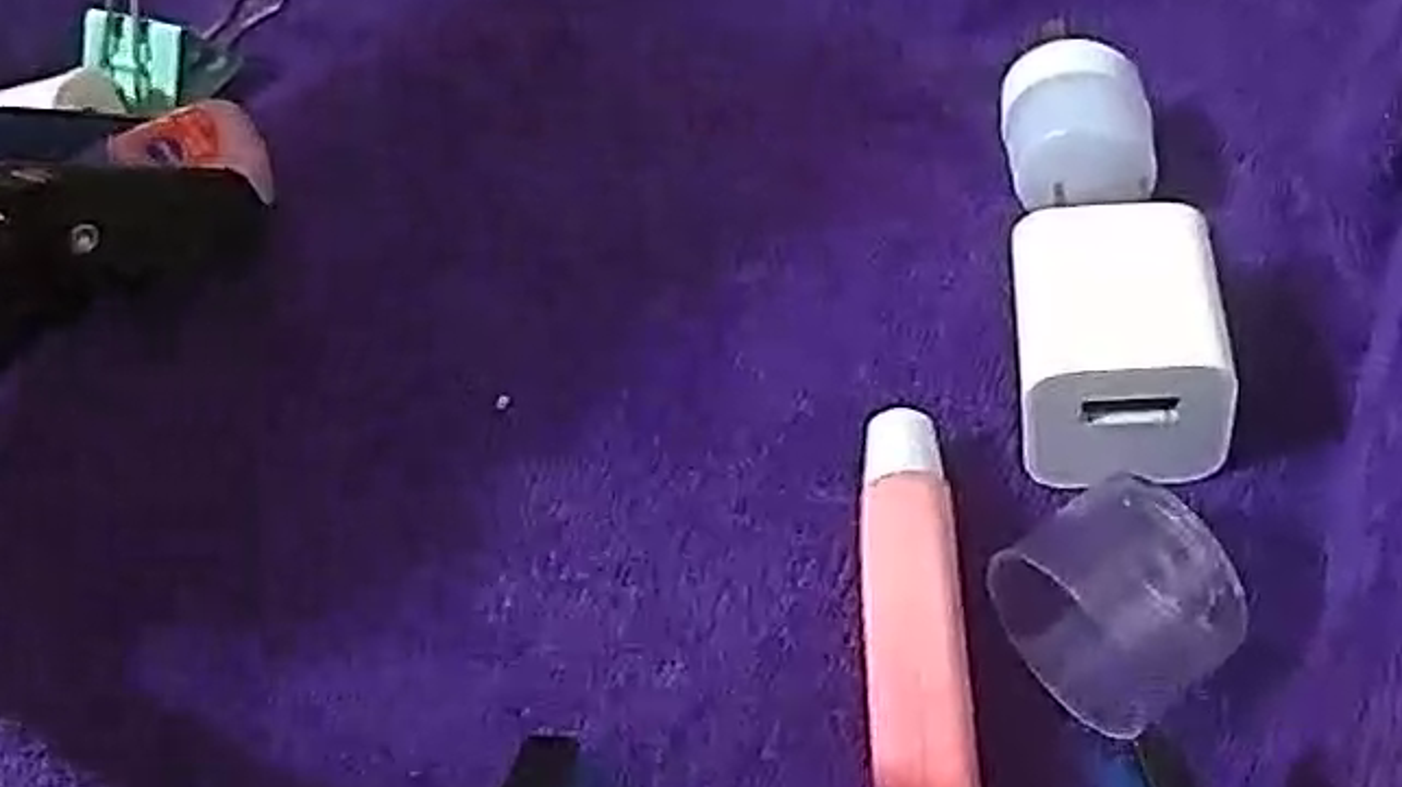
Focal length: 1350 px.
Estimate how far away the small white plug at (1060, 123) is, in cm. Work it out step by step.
Actual size ~ 2.3 cm
Endpoints: (1001, 129), (1153, 114)
Apparent size = sqrt((1153 - 1001)**2 + (129 - 114)**2) = 153 px
Distance = focal length * actual size / apparent size = 1350 * 2.3 / 153 = 20.3 cm
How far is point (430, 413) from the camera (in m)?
0.205
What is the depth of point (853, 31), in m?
0.240
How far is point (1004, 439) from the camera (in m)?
0.187
